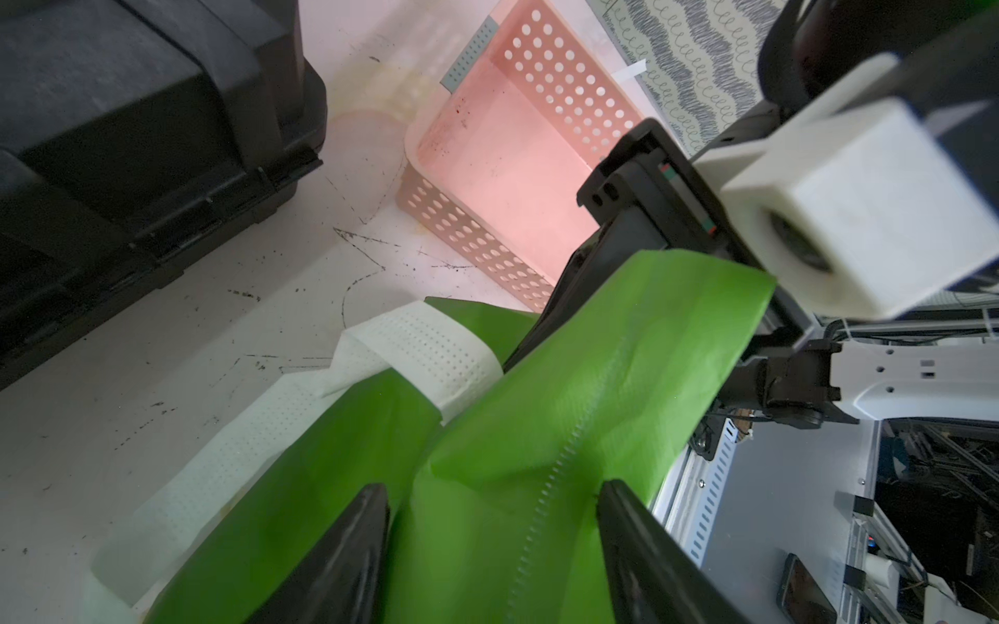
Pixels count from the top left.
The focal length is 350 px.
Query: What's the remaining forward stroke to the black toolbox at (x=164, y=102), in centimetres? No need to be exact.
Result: 7cm
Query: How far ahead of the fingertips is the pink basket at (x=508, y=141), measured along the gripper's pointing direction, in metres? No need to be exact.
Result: 0.35m
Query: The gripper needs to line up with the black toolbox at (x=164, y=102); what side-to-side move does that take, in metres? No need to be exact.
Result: Left: 0.11m
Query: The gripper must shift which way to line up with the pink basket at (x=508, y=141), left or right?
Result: Right
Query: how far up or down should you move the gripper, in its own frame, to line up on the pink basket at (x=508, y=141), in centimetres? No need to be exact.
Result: Up: 6cm
